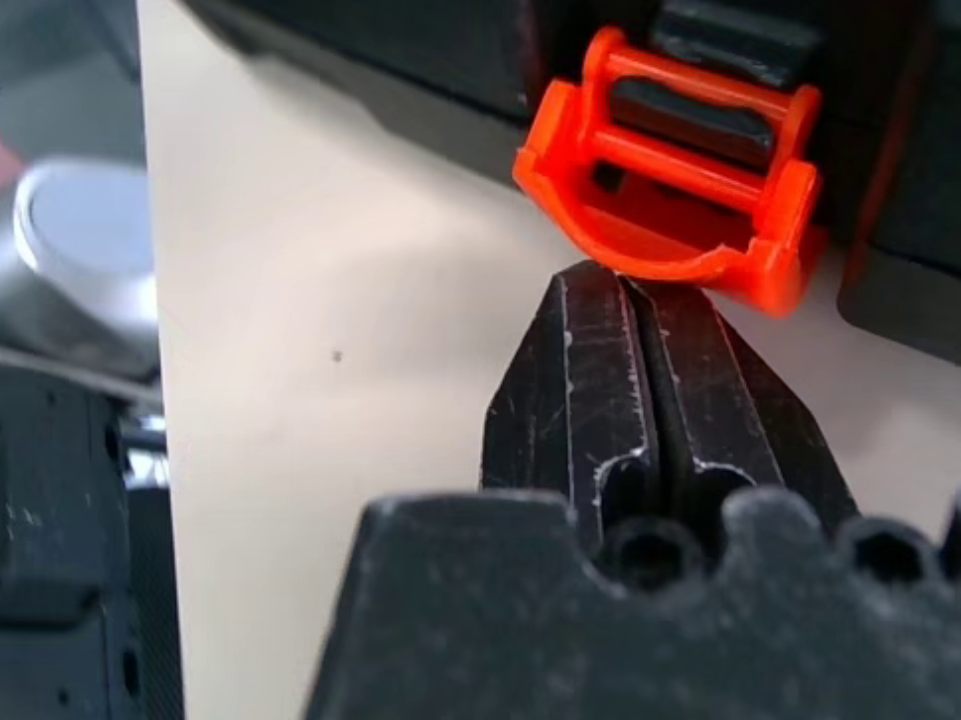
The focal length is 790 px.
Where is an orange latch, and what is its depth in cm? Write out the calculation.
Position in the image: (678, 175)
Endpoints: (533, 126), (813, 208)
Apparent size = √((813 − 533)² + (208 − 126)²) = 292 px
Real size ≈ 2.8 cm
Depth = focal length × real size ÷ apparent size = 790 × 2.8 ÷ 292 = 7.6 cm
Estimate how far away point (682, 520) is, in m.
0.062
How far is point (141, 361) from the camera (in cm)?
29.4
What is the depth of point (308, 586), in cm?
10.4
